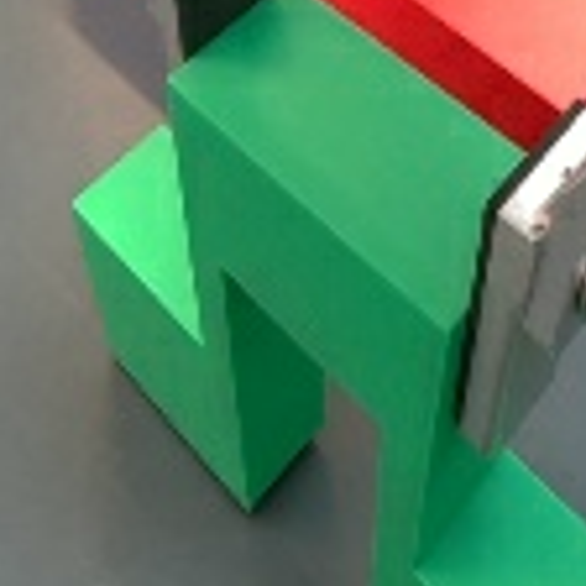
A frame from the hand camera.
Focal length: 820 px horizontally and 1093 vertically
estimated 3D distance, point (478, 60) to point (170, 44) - 101 mm
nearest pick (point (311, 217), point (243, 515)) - Point (311, 217)
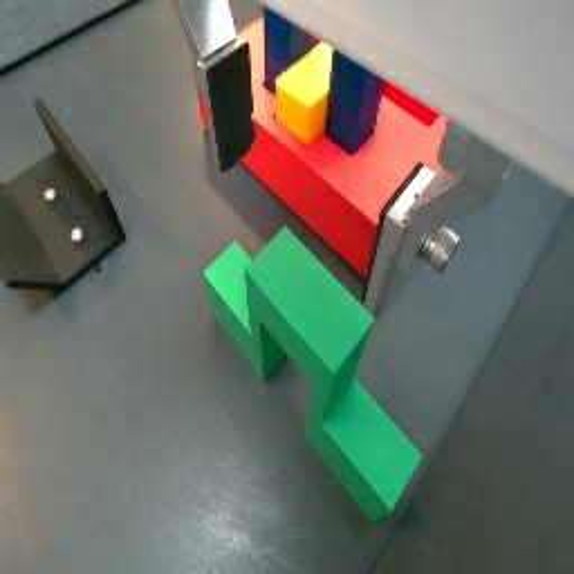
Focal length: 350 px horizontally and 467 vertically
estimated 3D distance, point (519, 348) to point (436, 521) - 115 mm
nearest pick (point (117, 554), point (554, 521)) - Point (554, 521)
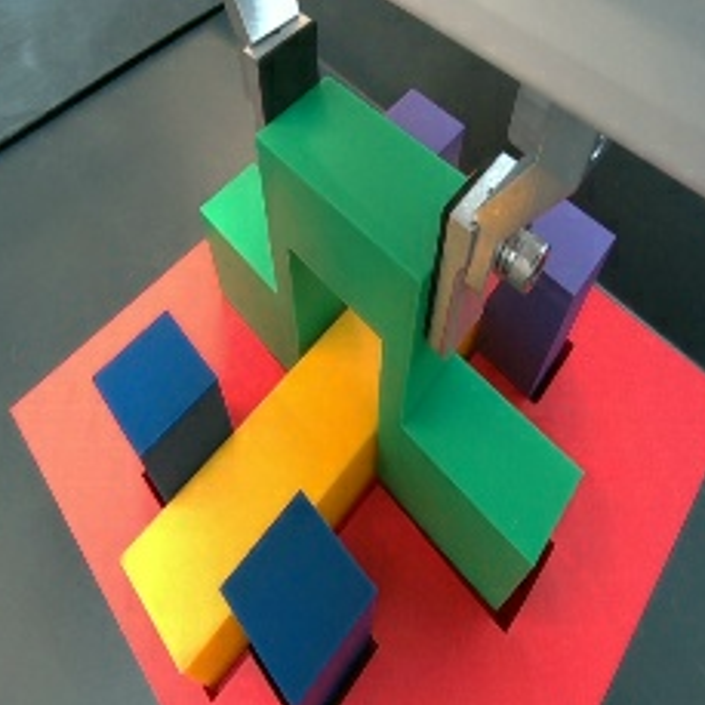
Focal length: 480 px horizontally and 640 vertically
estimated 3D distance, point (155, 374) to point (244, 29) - 84 mm
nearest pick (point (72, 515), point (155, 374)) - Point (155, 374)
